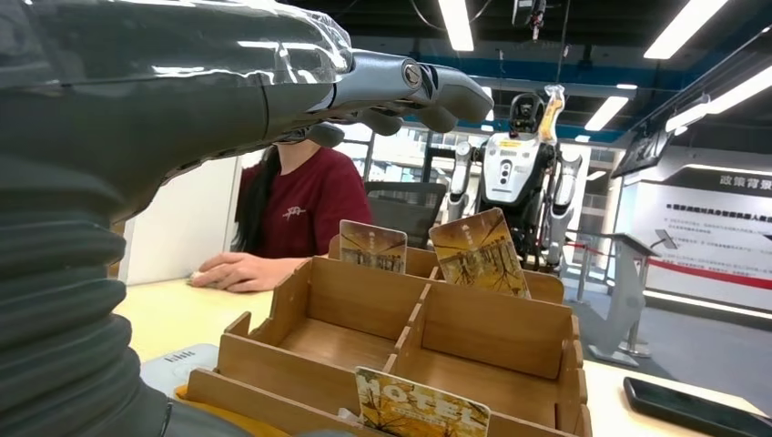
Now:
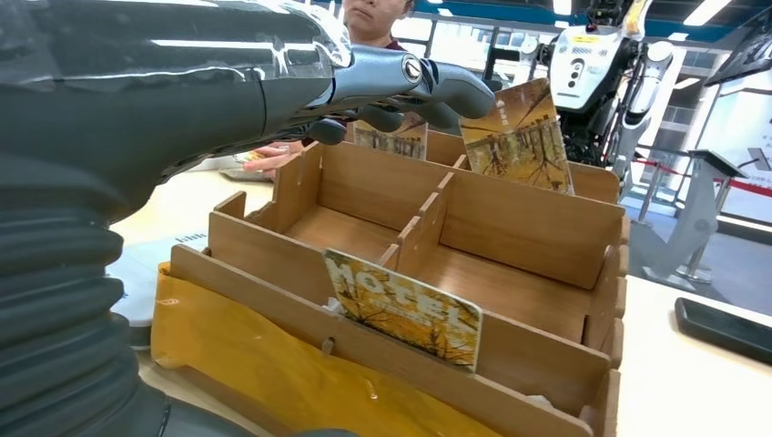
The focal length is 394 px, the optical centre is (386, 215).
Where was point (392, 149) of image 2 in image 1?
[375, 265]
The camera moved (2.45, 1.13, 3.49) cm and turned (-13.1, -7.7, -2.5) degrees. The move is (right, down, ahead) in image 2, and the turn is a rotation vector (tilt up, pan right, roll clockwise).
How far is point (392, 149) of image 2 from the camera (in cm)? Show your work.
Same point in image 1: (375, 265)
Lens distortion: small
With the camera's turn undone = (375, 265) rotated by (13.1, 7.7, 2.5) degrees = (428, 175)
Disparity in x = 428 − 392 = 36 px
Pixels from centre = 428 − 386 = 42 px
Depth = (focal length × move right − pixels from centre × move ahead) ÷ disparity = (394 × 2.45 − 42 × 3.49) ÷ 36 = (965.3 − 146.58) ÷ 36 = 818.72 ÷ 36 = 22.7 cm
